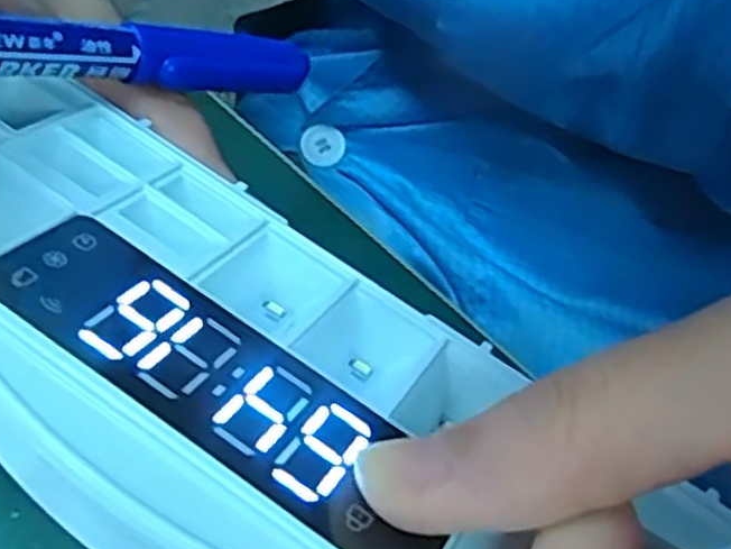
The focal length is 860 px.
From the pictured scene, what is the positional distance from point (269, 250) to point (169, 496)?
0.182 feet

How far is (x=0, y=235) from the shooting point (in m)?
0.128

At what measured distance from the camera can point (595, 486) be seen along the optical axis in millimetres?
104

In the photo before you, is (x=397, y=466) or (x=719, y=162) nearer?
(x=397, y=466)

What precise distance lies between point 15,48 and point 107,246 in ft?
0.126

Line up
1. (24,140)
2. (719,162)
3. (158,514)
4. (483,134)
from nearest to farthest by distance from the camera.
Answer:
(158,514)
(24,140)
(719,162)
(483,134)

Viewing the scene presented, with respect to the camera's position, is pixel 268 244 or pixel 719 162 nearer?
pixel 268 244

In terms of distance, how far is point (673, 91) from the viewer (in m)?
0.262

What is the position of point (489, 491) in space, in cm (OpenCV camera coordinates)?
(1.5, 2.6, 10.4)

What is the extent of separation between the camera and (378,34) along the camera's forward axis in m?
0.382

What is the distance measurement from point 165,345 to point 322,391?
23 mm

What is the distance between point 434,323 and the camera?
0.148 meters

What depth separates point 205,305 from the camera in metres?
0.129

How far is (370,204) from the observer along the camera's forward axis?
371 millimetres

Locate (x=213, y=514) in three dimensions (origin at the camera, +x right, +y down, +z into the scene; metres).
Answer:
(-0.019, 0.030, 0.107)

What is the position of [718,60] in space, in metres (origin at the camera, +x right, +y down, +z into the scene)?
(0.101, -0.061, 0.246)

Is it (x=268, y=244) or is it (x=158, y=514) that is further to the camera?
(x=268, y=244)

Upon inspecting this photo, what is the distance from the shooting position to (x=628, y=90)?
0.907 ft

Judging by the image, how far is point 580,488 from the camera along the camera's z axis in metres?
0.104

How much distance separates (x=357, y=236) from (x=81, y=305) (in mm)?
110

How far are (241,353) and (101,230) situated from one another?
31 millimetres

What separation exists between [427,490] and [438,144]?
0.272 meters

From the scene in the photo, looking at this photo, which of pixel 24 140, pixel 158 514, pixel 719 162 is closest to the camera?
pixel 158 514
